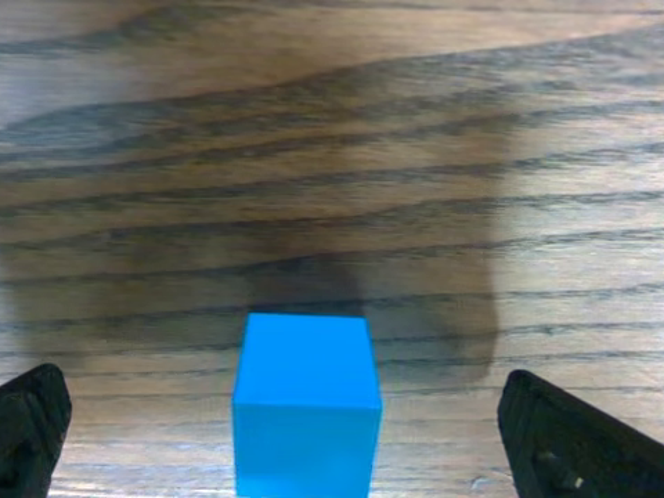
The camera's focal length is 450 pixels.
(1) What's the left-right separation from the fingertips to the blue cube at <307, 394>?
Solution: Right: 0.4 cm
